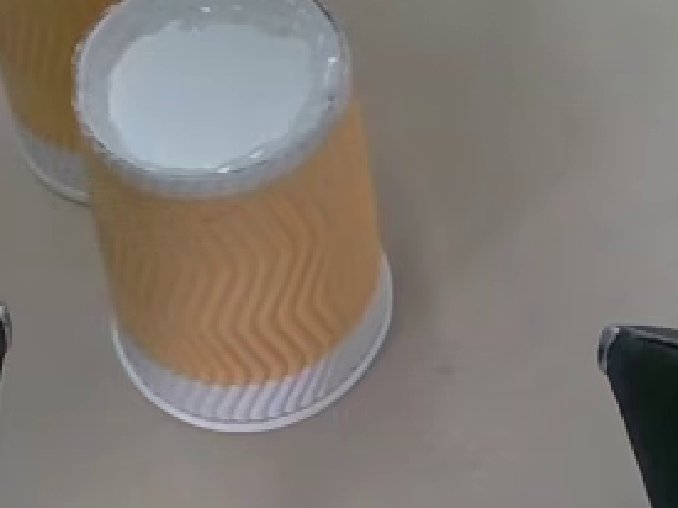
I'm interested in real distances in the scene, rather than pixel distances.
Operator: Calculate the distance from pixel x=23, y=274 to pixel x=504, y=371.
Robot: The 3D distance between pixel x=23, y=274 and pixel x=504, y=371 comes to 12.6 cm.
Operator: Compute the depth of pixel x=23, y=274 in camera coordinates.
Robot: Pixel x=23, y=274 is at a depth of 25.3 cm.
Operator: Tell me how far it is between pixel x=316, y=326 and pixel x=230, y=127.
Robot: The real-world distance between pixel x=316, y=326 and pixel x=230, y=127 is approximately 5.5 cm.
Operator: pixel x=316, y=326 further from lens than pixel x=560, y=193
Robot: nope
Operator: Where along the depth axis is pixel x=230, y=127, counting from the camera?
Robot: The photo places pixel x=230, y=127 at a depth of 17.2 cm.
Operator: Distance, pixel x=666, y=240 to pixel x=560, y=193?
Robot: In the real scene, pixel x=666, y=240 and pixel x=560, y=193 are separated by 2.9 cm, point to point.
